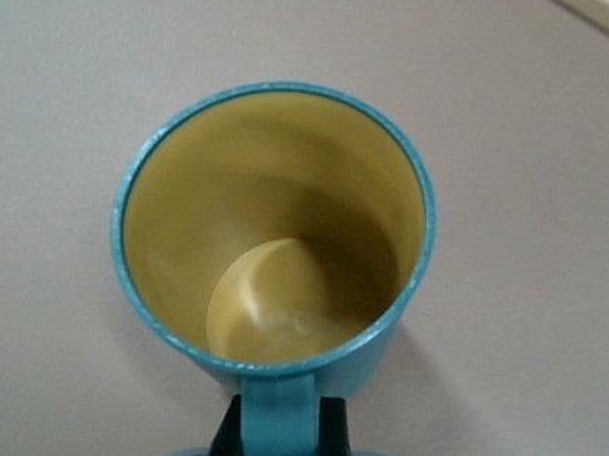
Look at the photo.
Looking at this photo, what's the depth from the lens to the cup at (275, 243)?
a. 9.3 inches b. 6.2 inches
a.
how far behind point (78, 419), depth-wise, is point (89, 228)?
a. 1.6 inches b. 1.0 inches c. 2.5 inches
a.
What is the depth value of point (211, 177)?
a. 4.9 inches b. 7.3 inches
b.
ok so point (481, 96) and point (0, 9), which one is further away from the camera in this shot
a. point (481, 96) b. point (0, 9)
b.
